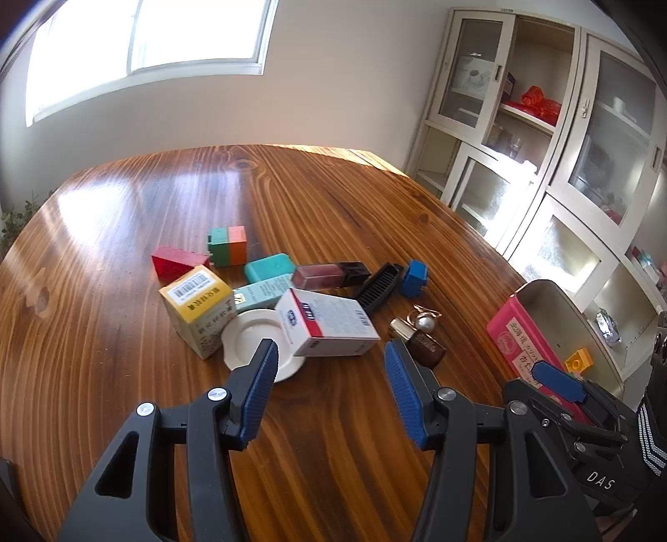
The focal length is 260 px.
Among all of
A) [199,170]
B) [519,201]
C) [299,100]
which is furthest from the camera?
[299,100]

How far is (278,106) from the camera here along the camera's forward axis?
997 millimetres

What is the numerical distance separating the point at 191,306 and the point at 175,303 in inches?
0.50

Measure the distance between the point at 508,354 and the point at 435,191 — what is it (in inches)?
57.54

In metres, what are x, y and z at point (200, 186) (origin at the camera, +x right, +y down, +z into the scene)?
(-0.232, -0.166, 0.399)

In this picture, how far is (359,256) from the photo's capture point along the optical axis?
1.071ft

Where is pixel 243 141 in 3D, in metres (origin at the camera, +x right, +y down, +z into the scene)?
(-0.413, -0.660, 1.053)

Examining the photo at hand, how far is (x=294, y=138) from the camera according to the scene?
1.142 meters

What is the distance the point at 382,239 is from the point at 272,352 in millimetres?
296

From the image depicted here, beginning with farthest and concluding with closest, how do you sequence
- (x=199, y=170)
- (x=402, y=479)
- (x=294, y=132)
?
(x=294, y=132), (x=199, y=170), (x=402, y=479)

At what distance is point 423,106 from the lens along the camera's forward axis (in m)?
1.214

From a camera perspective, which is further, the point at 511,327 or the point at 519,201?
the point at 519,201

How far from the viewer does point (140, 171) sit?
42.5 centimetres

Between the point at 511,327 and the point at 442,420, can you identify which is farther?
the point at 511,327

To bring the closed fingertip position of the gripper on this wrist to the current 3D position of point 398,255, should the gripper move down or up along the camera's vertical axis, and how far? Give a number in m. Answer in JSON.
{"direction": "up", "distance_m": 0.067}

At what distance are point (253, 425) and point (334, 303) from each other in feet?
0.462

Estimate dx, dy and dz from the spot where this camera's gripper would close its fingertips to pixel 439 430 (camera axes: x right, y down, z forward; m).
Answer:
(0.034, 0.012, -0.068)

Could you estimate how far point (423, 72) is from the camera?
104.4cm

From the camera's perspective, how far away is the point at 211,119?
91.8cm

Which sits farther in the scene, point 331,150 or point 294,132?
point 294,132

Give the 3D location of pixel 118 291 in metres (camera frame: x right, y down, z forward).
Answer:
(-0.227, 0.014, 0.205)

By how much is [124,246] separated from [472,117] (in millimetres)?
1520

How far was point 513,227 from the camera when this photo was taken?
0.920 meters

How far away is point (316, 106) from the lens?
1059 mm

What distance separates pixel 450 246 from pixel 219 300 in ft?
1.233

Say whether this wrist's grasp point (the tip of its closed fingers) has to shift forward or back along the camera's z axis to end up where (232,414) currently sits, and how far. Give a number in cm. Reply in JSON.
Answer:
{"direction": "back", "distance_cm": 6.2}

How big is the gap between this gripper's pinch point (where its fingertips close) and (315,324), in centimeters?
4.3
